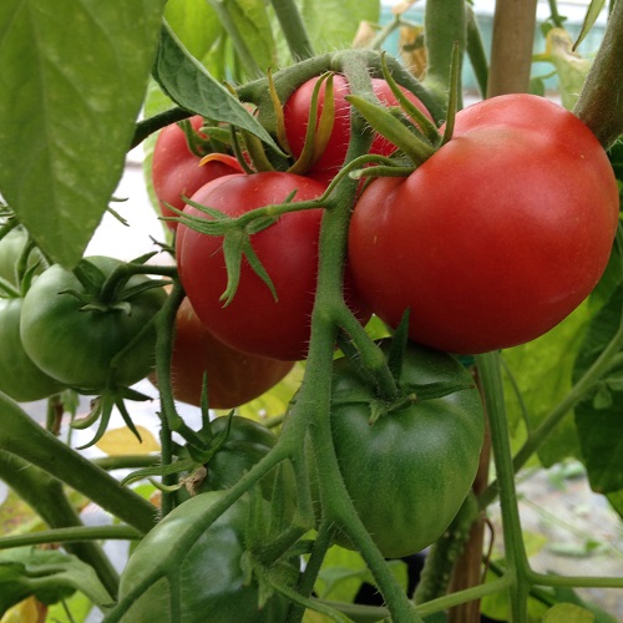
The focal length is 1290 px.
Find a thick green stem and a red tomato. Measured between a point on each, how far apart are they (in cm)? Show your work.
Thick green stem: pixel (166, 375), depth ≈ 40.5 cm
Red tomato: pixel (277, 259), depth ≈ 38.2 cm
Offset in the image plane ≈ 5.0 cm
Depth offset = 40.5 − 38.2 = 2.3 cm
Straight-line distance = √(offset in the image plane² + depth offset²) = √(5.0² + 2.3²) = 5.5 cm
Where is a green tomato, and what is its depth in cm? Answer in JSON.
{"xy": [409, 450], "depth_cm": 34.8}
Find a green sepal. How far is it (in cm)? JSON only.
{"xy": [410, 106], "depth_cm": 35.5}
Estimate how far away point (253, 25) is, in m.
0.570
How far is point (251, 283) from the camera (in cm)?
38.5
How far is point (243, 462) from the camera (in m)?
0.394
